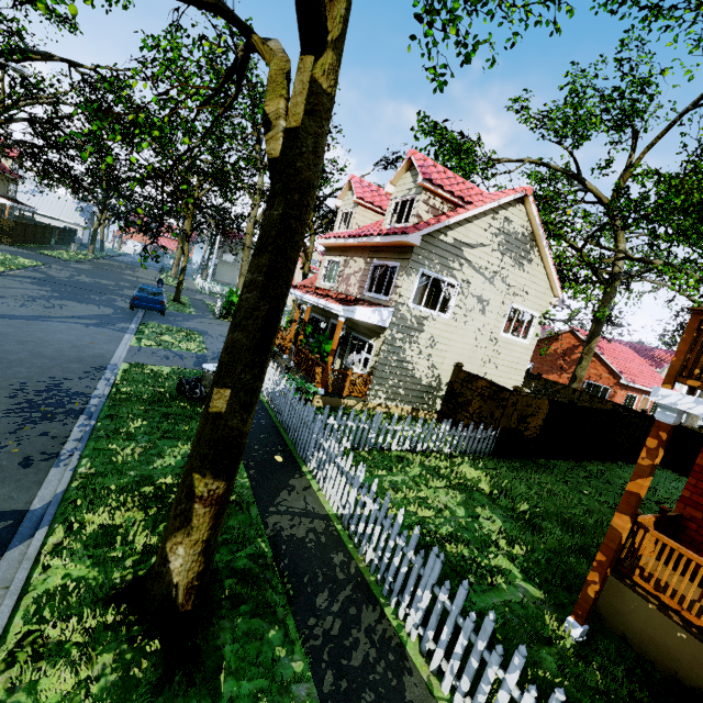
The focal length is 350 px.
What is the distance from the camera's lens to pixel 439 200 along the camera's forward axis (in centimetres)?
1248

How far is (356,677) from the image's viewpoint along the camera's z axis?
149 inches

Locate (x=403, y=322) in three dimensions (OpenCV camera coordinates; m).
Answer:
(1.87, -1.04, 12.60)

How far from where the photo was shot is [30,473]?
5.48 m

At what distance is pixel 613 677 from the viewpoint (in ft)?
15.1

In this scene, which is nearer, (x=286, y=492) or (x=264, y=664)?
(x=264, y=664)

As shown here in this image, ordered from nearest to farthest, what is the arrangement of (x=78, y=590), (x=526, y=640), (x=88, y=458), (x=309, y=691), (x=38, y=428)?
(x=309, y=691) < (x=78, y=590) < (x=526, y=640) < (x=88, y=458) < (x=38, y=428)

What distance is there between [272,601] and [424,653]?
6.32ft

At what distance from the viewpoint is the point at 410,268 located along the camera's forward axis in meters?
12.1

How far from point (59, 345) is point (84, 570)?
9.65 metres

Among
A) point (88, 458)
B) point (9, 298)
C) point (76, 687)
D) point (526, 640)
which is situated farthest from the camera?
point (9, 298)

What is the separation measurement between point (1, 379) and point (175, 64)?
8.73 meters

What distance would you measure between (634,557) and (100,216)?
58.1 meters

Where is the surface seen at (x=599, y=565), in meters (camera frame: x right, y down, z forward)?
(3.50, 3.02, 4.96)

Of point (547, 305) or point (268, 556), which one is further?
point (547, 305)

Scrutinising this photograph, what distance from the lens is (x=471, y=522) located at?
24.2ft

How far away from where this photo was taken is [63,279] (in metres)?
22.6

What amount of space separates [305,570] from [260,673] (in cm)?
146

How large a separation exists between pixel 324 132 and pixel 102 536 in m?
5.64

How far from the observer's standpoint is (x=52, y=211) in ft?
170

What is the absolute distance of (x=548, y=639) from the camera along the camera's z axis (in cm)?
489

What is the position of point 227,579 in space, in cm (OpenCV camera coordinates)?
(-159, 294, 454)

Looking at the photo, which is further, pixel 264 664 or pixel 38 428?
pixel 38 428
